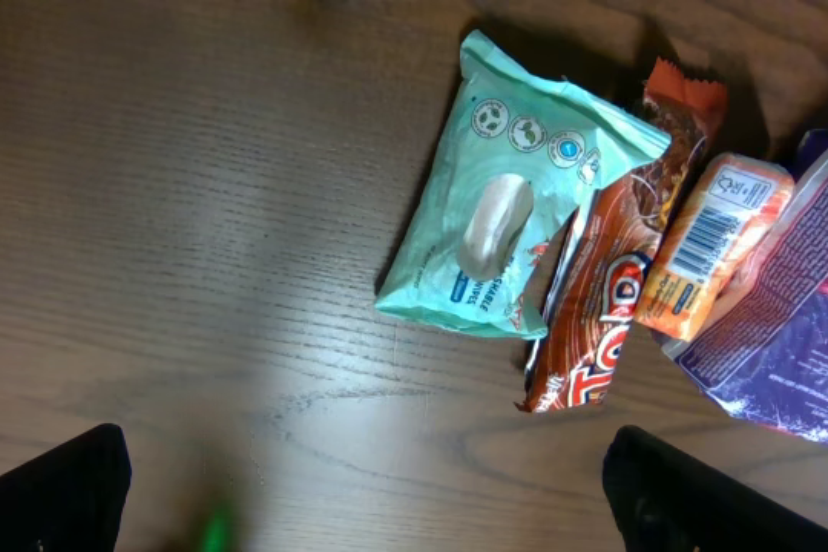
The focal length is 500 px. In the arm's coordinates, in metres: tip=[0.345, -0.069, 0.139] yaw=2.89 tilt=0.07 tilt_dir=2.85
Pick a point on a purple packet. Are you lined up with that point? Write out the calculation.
Purple packet: at (765, 361)
Where the gripper would land: (341, 207)
Offset right in the image ≈ 0.177 m
Offset up in the image ≈ -0.050 m
Image right, in the arm's axes = (cos(yaw), sin(yaw)) = (cos(2.89), sin(2.89)) = (-0.969, 0.249)
Image up, in the arm's axes = (-sin(yaw), cos(yaw)) = (-0.249, -0.969)
Move = offset right × image right + offset up × image up = 0.177 × (-0.969, 0.249) + (-0.050) × (-0.249, -0.969) = (-0.159, 0.093) m
Target = tip + move = (0.345, -0.069) + (-0.159, 0.093) = (0.186, 0.024) m
Length of the move = √((-0.159)² + 0.093²) = 0.184 m
Lined up (within 0.02 m)? 0.184 ≥ 0.02, so no
